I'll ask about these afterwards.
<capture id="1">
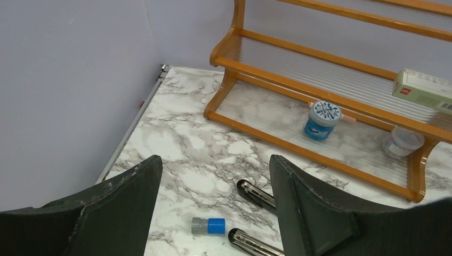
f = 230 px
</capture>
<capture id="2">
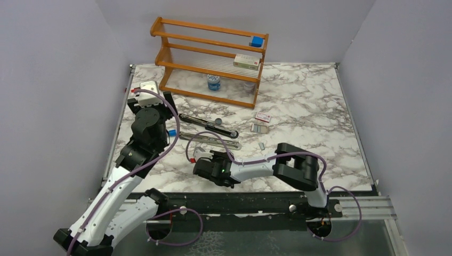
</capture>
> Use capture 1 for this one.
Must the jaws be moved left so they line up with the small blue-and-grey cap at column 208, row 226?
Yes.
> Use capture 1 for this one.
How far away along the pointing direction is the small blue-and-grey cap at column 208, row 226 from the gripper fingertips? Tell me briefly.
The small blue-and-grey cap at column 208, row 226 is 52 millimetres ahead.
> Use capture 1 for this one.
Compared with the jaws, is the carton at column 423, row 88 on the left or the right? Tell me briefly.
The carton at column 423, row 88? right.
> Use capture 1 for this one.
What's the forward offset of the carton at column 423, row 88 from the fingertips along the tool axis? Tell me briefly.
Something like 234 millimetres.
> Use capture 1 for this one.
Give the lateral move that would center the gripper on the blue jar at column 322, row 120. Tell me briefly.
Looks like 211 millimetres to the right.
